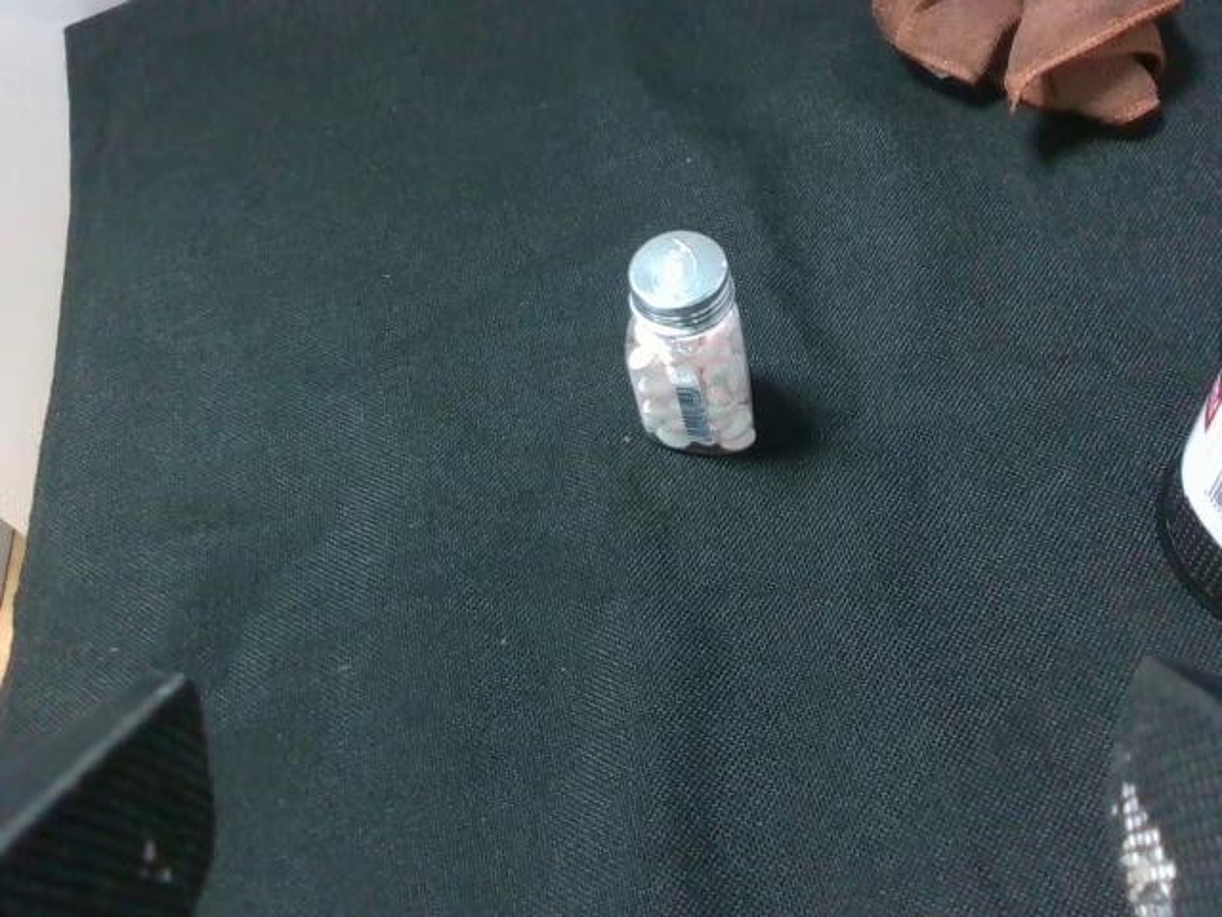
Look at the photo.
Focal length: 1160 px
Give the depth of the bottle relative to the camera. Reply in plain English.
The depth of the bottle is 0.366 m.
Do you know how wide the bottle is? Reply in plain English.
The bottle is approximately 0.040 m in width.
